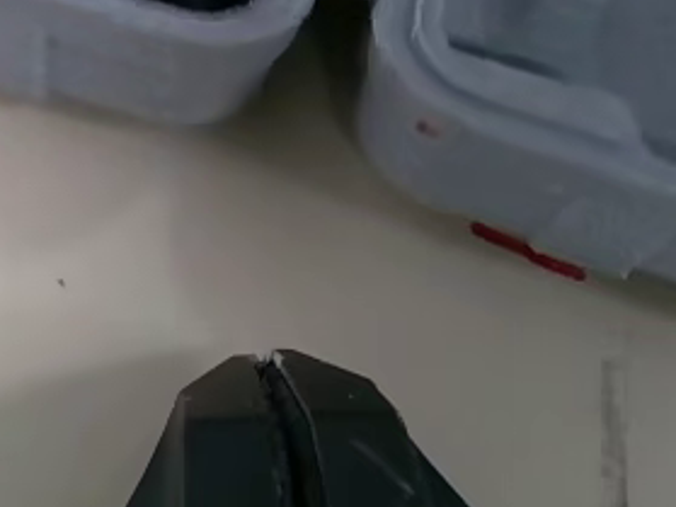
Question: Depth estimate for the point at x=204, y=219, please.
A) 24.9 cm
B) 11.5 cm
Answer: B

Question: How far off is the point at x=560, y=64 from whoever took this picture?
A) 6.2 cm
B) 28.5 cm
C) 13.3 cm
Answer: C

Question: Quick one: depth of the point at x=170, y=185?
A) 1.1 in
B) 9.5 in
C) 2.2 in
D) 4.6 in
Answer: D

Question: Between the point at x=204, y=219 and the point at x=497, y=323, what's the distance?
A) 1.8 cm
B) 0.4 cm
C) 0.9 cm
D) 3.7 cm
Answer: D

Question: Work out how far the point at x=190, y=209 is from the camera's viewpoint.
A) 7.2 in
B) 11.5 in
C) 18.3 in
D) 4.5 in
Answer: D

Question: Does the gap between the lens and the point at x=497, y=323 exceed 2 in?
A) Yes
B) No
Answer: A

